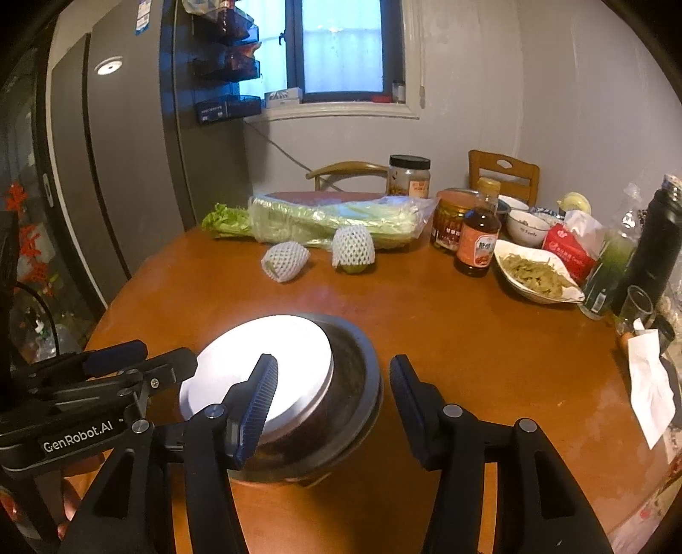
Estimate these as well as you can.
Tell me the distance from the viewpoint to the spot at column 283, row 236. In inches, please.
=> In camera coordinates, the spot at column 283, row 236 has a depth of 17.2 inches.
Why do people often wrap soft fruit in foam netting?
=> The foam netting cushions the fruit so it doesn't get bruised.
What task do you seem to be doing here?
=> You seem to be handling the round white item and the dark round pan-like item on the table.
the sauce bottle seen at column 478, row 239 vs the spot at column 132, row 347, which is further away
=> Of the sauce bottle seen at column 478, row 239 and the spot at column 132, row 347, the more distant from the viewpoint is the sauce bottle seen at column 478, row 239.
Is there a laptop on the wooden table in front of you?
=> No, there is no laptop on the table.
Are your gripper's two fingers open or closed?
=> Open.
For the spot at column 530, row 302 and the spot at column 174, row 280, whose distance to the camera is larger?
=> Given the spot at column 530, row 302 and the spot at column 174, row 280, the farther one from the lens is the spot at column 174, row 280.
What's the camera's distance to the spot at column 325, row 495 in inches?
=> Seen from the camera, the spot at column 325, row 495 lies at a depth of 6.1 inches.
